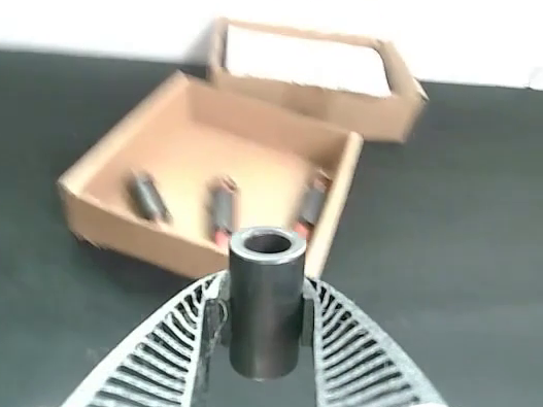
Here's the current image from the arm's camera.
What is the range offset of pixel column 490, row 290 behind the dark sleeve at column 266, row 313 in m? Digits only.

0.221

Tell me how far into the scene pixel column 304, row 171 sits, measured from the camera. Report lengths in m. Digits only.

0.385

Not the pixel distance, the real one: how far is pixel column 490, row 290 from the dark sleeve at column 266, row 313 in m? Digits only.

0.275

Relative to the camera, is pixel column 125, row 281 nearer than pixel column 401, row 391? Answer yes or no.

no

Which is at less depth: pixel column 78, row 125 or pixel column 412, row 23?

pixel column 78, row 125

Is pixel column 70, row 283 nearer than 0.46 meters to the camera or not? Answer yes or no.

yes

